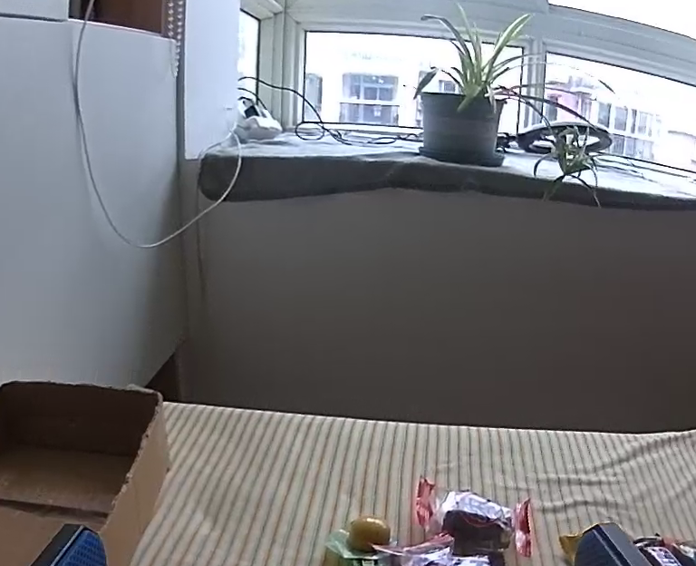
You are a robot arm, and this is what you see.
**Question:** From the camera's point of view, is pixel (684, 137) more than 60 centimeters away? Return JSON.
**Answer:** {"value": true}

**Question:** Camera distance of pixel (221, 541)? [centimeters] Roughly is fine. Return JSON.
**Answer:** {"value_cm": 34}

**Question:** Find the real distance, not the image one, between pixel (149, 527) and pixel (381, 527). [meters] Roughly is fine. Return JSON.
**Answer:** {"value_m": 0.16}

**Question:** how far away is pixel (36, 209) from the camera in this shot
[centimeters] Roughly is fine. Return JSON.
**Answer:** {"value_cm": 51}

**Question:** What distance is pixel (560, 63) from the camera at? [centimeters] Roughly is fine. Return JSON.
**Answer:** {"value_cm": 147}

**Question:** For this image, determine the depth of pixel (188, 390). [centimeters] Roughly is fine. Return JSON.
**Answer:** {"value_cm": 100}

